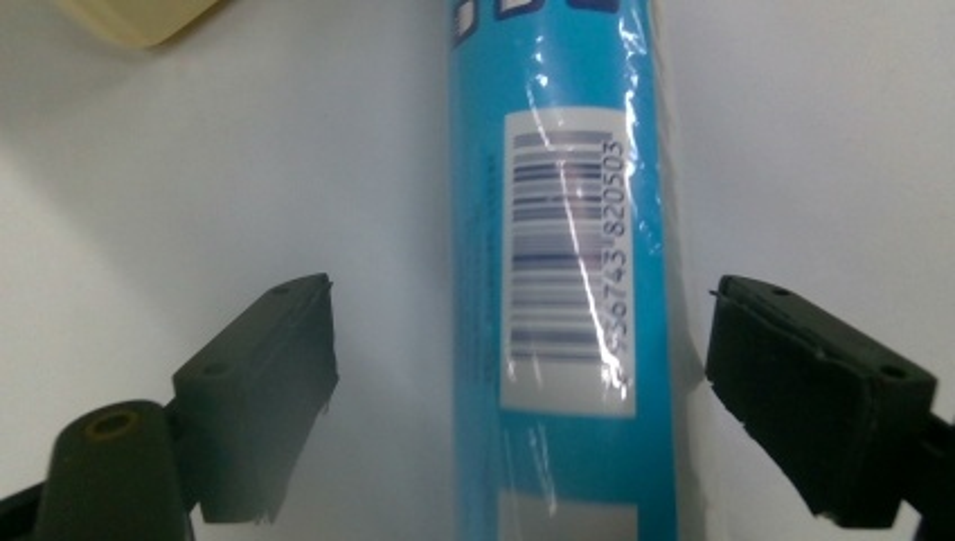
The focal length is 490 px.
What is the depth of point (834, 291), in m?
0.152
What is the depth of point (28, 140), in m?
0.154
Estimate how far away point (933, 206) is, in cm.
15.8
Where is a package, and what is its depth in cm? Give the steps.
Position in the image: (561, 370)
Edge pixels: (455, 271), (663, 269)
Size in pixels = sqrt((663 - 455)^2 + (271 - 269)^2) = 208 px
Physical size: about 4.2 cm
Depth = focal length * physical size / size in pixels = 490 * 4.2 / 208 = 9.9 cm
